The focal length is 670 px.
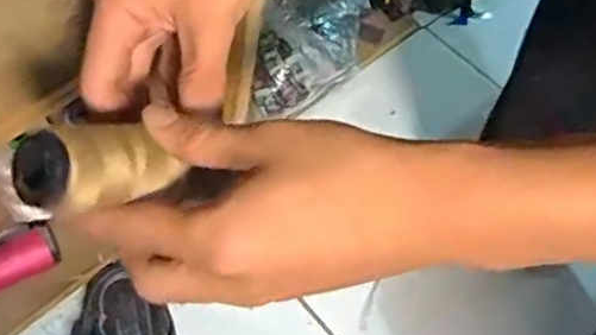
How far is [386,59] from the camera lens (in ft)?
3.014

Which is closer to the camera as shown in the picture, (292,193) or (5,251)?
(292,193)

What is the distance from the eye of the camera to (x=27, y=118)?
16.20 inches

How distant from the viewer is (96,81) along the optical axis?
282mm

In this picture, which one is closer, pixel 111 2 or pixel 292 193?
pixel 292 193

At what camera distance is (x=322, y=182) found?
0.758ft

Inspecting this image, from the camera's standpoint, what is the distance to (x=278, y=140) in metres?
0.246

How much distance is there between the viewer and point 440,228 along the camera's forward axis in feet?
0.757

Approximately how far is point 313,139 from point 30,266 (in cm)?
49.9

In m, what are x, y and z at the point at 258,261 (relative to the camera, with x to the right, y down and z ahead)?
(-0.014, 0.032, 0.231)

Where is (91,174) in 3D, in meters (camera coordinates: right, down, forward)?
(-0.076, 0.003, 0.237)

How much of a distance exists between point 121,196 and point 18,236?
451 mm

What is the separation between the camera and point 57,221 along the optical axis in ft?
2.189

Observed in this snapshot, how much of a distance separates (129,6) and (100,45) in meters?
0.021

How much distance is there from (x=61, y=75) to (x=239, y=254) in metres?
0.254

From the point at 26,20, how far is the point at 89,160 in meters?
0.254

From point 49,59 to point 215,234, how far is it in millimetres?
259

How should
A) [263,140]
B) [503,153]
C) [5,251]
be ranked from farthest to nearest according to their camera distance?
1. [5,251]
2. [263,140]
3. [503,153]

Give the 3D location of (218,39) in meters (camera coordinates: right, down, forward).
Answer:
(-0.034, -0.055, 0.280)

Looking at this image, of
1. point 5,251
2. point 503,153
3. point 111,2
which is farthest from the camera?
point 5,251

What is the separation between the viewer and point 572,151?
0.219m

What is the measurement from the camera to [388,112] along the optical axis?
887 mm

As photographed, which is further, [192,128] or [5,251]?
[5,251]
